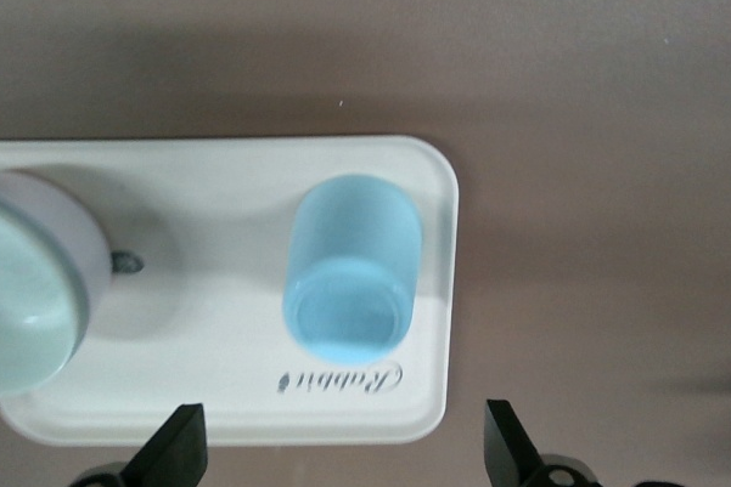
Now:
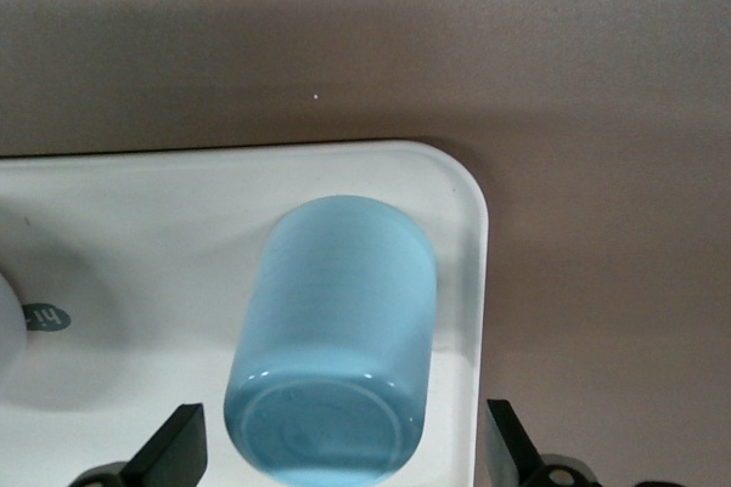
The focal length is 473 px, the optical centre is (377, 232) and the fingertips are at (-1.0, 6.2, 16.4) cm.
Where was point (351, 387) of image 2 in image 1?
[367, 283]
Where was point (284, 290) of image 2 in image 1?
[319, 231]
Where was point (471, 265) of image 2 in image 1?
[446, 228]
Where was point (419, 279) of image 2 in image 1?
[410, 231]
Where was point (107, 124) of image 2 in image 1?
[183, 116]
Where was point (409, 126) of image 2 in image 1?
[406, 125]
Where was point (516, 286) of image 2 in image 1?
[479, 245]
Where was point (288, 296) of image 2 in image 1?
[323, 234]
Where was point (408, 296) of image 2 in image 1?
[403, 238]
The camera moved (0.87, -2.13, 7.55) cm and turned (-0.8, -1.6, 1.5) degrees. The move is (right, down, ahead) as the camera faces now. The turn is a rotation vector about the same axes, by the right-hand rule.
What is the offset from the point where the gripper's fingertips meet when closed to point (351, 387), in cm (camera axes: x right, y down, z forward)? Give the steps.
Same point in image 1: (367, 283)
Lens distortion: small
Without the rotation = (367, 283) rotated by (0.8, 1.6, -1.5) degrees = (381, 276)
Parallax in y = 276 - 387 = -111 px
Pixels from centre = 276 - 232 = 44 px
Depth = (focal length * move down - pixels from centre * move ahead) / parallax = (473 * (-2.13) - 44 * 7.55) / (-111) = (-1007.49 - 332.2) / (-111) = -1339.69 / (-111) = 12.1 cm
Right of the camera = (x - centre x) * depth / focal length = (351 - 377) * 12.1 / 473 = -0.7 cm
Down from the camera = (y - centre y) * depth / focal length = (387 - 232) * 12.1 / 473 = 4.0 cm
From the fingertips = (right, down, depth) - fingertips = (-0.7, 4.0, 12.1) - (-1.0, 6.2, 16.4) = (0.3, -2.2, -4.3) cm
Would the fingertips close on that exact spot? no
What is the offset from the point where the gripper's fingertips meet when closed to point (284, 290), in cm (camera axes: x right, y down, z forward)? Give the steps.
Same point in image 1: (319, 231)
Lens distortion: small
Without the rotation = (319, 231) rotated by (0.8, 1.6, -1.5) degrees = (332, 226)
Parallax in y = 226 - 290 = -64 px
Pixels from centre = 226 - 232 = -6 px
Depth = (focal length * move down - pixels from centre * move ahead) / parallax = (473 * (-2.13) - (-6) * 7.55) / (-64) = (-1007.49 - (-45.3)) / (-64) = -962.19 / (-64) = 15.0 cm
Right of the camera = (x - centre x) * depth / focal length = (284 - 377) * 15.0 / 473 = -2.9 cm
Down from the camera = (y - centre y) * depth / focal length = (290 - 232) * 15.0 / 473 = 1.8 cm
From the fingertips = (right, down, depth) - fingertips = (-2.9, 1.8, 15.0) - (-1.0, 6.2, 16.4) = (-1.9, -4.4, -1.4) cm
Would the fingertips close on that exact spot? no
